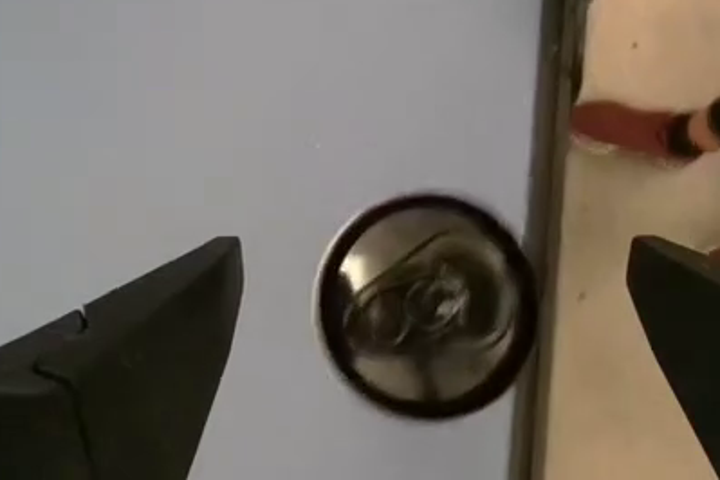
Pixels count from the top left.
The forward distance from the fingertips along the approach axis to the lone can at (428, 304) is 2.9 centimeters.
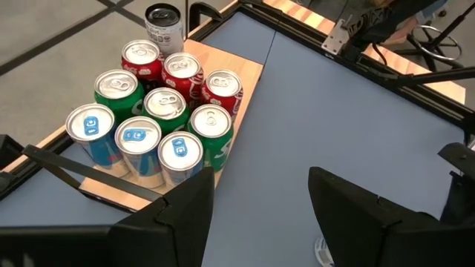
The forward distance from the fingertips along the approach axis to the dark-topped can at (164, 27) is 29.8 centimeters.
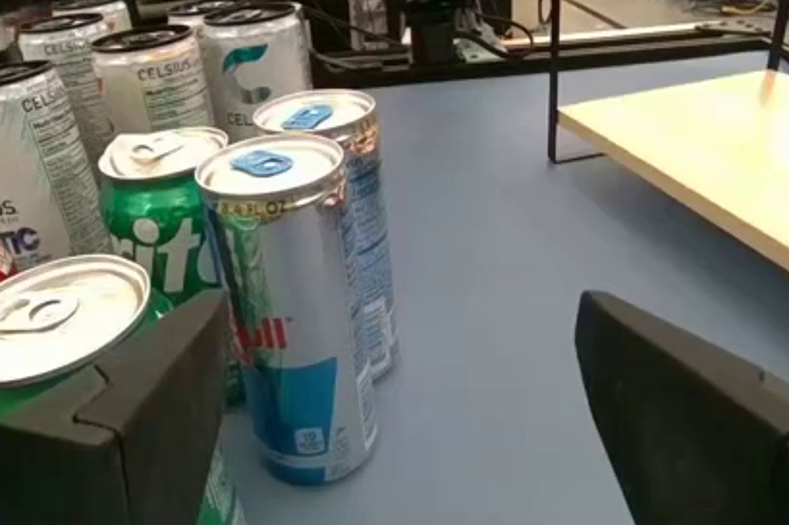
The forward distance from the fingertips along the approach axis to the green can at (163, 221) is 13.8 centimeters.
